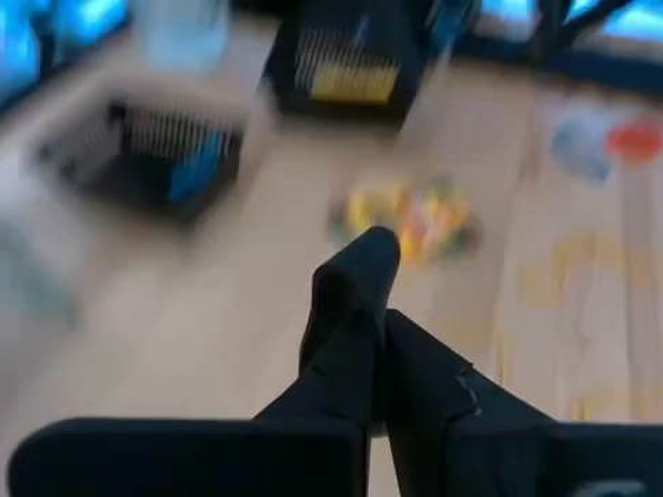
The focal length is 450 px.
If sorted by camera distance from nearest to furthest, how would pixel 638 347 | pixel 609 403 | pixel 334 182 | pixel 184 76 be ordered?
pixel 609 403, pixel 638 347, pixel 334 182, pixel 184 76

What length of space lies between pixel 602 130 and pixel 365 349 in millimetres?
515

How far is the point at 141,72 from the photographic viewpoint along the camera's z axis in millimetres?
547

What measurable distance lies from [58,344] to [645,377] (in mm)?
415

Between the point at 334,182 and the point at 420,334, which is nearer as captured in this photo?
the point at 420,334

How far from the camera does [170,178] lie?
1.388 feet

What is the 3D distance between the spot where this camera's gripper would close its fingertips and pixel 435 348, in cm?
2.9

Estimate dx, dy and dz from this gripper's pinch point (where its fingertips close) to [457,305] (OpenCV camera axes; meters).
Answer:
(0.086, 0.024, 0.232)

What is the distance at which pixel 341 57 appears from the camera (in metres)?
0.505

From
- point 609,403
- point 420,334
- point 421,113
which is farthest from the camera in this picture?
point 421,113

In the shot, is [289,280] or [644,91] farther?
[644,91]

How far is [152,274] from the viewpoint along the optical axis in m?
0.358

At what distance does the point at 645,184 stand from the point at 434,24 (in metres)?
0.305

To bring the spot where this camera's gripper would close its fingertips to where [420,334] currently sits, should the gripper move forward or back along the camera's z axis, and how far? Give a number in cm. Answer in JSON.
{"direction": "back", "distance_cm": 2.1}

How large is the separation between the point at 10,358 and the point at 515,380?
353 millimetres

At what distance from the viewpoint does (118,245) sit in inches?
14.80

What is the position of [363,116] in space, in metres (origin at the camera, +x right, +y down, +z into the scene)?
(0.033, -0.133, 0.452)

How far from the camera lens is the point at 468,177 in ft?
1.419

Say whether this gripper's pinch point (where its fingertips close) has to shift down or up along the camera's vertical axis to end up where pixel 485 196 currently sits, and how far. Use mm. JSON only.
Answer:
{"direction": "up", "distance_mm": 68}

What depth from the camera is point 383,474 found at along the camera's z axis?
10.50 inches

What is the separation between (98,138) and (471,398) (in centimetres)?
45.1

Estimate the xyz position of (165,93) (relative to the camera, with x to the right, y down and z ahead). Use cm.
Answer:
(-19.4, -18.1, 52.0)

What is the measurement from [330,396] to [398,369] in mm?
22

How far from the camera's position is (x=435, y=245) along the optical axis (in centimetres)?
36.4

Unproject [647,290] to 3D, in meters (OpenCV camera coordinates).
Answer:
(0.250, 0.033, 0.351)

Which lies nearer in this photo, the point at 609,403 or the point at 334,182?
the point at 609,403

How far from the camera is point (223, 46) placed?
0.569 m
